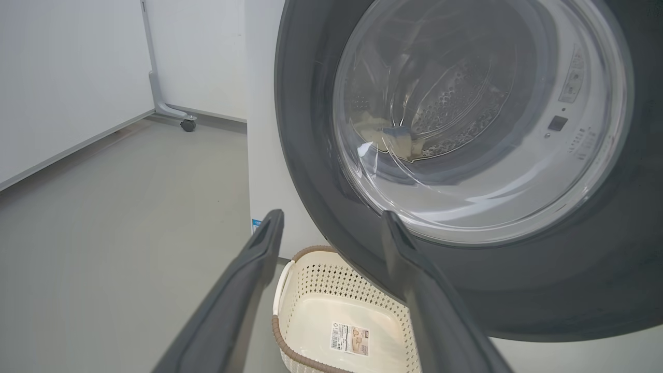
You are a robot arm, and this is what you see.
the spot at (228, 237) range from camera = 680 millimeters.
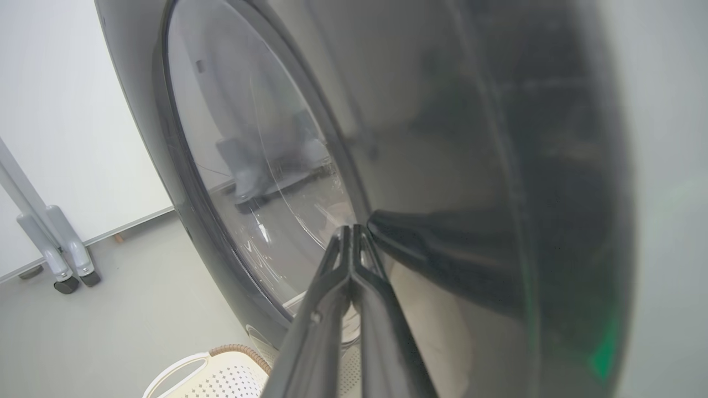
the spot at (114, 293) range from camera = 759 millimeters.
